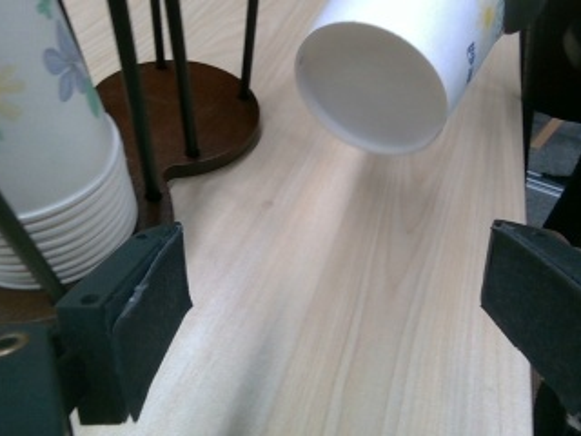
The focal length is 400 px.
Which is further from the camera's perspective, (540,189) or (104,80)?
(540,189)

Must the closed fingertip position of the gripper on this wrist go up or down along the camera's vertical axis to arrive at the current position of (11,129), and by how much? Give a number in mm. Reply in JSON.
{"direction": "up", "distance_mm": 33}

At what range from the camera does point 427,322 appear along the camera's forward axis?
0.622ft

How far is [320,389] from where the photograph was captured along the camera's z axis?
0.539 ft

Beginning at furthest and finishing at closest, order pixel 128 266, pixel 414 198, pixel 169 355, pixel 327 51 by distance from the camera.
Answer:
pixel 414 198 → pixel 169 355 → pixel 327 51 → pixel 128 266

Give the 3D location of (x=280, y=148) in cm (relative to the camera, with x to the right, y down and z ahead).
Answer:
(-0.6, -4.5, 25.5)

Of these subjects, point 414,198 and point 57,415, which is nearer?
point 57,415

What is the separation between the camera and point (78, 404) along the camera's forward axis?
0.068 metres

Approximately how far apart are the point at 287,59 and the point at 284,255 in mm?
192

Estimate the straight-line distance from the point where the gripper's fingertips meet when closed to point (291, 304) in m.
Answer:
0.082

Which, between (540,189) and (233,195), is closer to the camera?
(233,195)

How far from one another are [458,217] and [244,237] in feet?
0.424

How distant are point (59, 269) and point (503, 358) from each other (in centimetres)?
19.9

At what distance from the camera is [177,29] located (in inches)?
6.59

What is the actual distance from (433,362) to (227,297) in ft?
0.324

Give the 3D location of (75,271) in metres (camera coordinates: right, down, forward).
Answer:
(-0.089, 0.022, 0.164)

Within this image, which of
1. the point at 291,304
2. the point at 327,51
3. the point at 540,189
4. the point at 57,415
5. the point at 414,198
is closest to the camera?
the point at 57,415

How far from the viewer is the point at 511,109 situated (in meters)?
0.318

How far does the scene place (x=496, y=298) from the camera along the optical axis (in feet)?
0.295

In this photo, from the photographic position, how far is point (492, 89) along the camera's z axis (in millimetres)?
334

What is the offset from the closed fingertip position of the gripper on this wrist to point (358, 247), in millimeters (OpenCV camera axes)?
(25, 9, 99)

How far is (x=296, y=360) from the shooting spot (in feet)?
0.560

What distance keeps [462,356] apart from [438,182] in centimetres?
11.5

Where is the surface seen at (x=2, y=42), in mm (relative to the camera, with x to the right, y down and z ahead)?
(-74, -45, 102)

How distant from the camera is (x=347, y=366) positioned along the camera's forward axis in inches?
6.76

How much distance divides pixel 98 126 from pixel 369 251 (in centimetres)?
14.1

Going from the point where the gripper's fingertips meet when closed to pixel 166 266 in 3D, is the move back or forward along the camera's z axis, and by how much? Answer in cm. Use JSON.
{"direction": "back", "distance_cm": 2.6}
